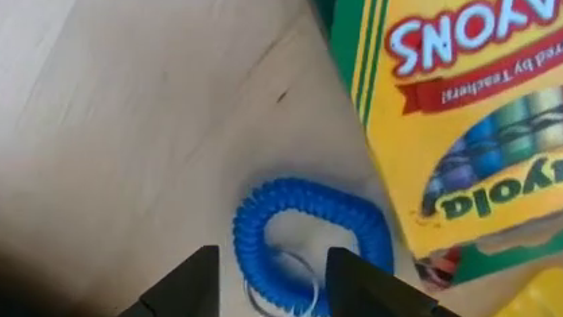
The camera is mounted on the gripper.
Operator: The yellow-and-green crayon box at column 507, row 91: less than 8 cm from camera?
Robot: No
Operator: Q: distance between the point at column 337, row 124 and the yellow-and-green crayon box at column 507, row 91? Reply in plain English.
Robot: Straight line: 4.0 cm.
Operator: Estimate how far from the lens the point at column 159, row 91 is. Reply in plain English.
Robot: Roughly 11.7 cm.
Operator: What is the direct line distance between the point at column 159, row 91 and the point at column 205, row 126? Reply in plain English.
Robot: I get 1.6 cm.
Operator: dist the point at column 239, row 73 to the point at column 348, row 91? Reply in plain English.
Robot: Just about 2.9 cm.
